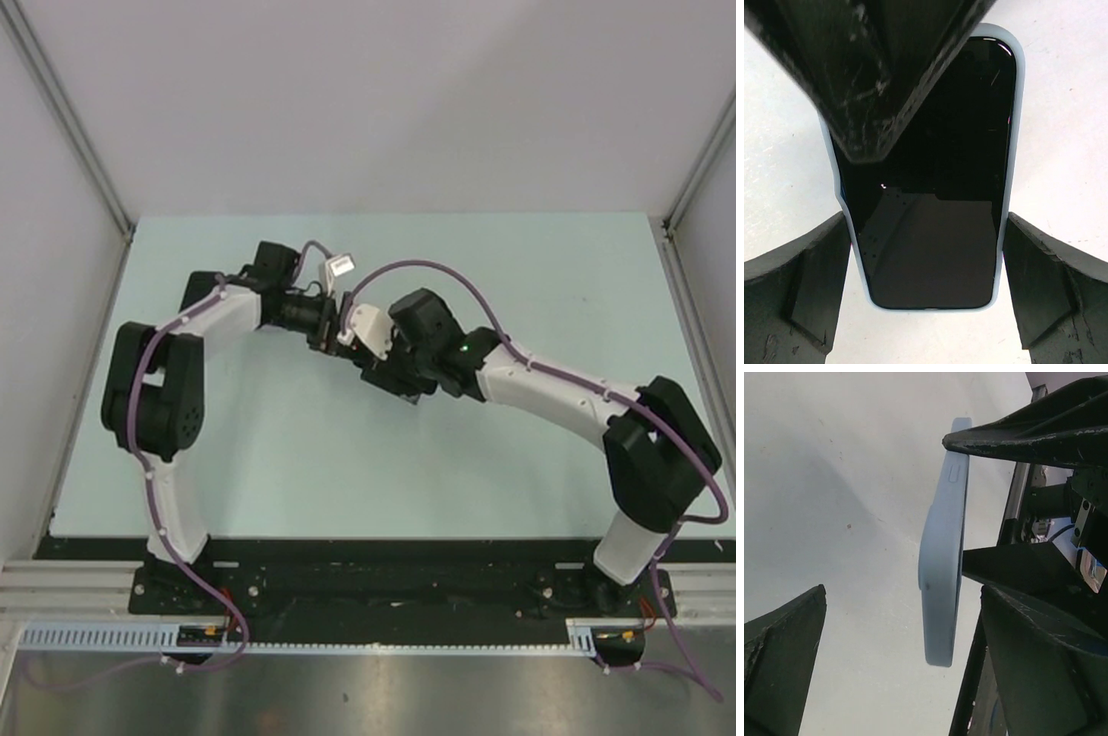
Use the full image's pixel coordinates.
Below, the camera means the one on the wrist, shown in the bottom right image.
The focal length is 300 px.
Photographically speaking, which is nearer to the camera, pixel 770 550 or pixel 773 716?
pixel 773 716

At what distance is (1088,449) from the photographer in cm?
12.3

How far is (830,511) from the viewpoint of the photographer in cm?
23.8

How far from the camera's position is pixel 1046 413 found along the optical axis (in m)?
0.16

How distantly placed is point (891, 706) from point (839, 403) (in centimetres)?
28.2

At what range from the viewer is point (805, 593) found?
0.13 meters

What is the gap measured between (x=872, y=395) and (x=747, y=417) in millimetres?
127

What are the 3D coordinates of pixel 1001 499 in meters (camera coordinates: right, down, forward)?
(0.123, -0.089, 0.497)

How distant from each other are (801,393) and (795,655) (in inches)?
8.06

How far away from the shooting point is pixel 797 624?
105 millimetres

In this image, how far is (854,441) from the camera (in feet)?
0.85

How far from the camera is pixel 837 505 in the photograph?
24.3 centimetres

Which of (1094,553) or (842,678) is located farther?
(842,678)

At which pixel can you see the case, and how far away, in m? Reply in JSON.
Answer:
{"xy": [944, 561], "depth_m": 0.103}

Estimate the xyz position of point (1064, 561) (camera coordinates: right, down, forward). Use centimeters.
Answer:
(9.0, 0.5, 19.9)

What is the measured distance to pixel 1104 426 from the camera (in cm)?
11.9

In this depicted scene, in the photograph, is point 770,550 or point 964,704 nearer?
point 770,550

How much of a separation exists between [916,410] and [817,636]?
28.1 centimetres
